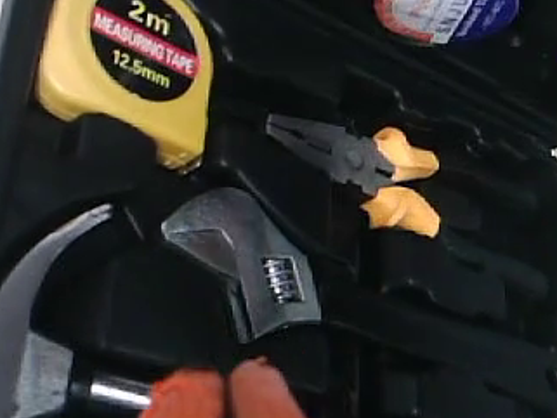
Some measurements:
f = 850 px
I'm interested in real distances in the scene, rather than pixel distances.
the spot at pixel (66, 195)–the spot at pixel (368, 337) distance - 0.116m.
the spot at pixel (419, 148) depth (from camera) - 0.354m.
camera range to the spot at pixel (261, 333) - 0.259m.
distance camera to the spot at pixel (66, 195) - 0.233m.
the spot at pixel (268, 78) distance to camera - 0.305m.
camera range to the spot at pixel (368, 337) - 0.291m.
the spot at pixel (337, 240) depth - 0.299m.
